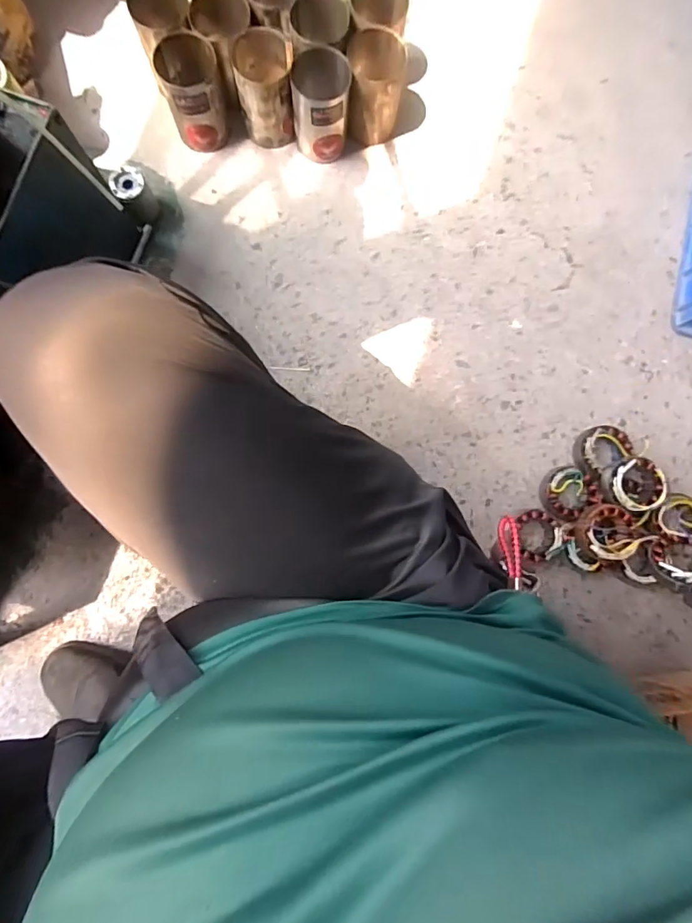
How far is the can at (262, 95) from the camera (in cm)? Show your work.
Opposite edges: (261, 26), (263, 148)
True size ≈ 19.7 cm
Size in the image = √((263 - 261)² + (148 - 26)²) = 122 px
Focal length ≈ 470 px
Distance from the camera = focal length · true size / size in the image = 470 · 19.7 / 122 = 75.9 cm
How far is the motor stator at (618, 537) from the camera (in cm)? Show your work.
Opposite edges: (573, 535), (653, 535)
True size ≈ 12.4 cm
Size in the image = 653 - 573 = 80 px
Distance from the camera = focal length · true size / size in the image = 470 · 12.4 / 80 = 72.8 cm
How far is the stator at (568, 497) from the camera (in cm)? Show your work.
Opposite edges: (545, 511), (590, 477)
True size ≈ 9.3 cm
Size in the image = √((590 - 545)² + (511 - 477)²) = 56 px
Distance from the camera = focal length · true size / size in the image = 470 · 9.3 / 56 = 78.1 cm
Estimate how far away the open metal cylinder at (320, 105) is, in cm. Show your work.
Opposite edges: (321, 46), (321, 164)
True size ≈ 19.2 cm
Size in the image = 164 - 46 = 118 px
Distance from the camera = focal length · true size / size in the image = 470 · 19.2 / 118 = 76.5 cm
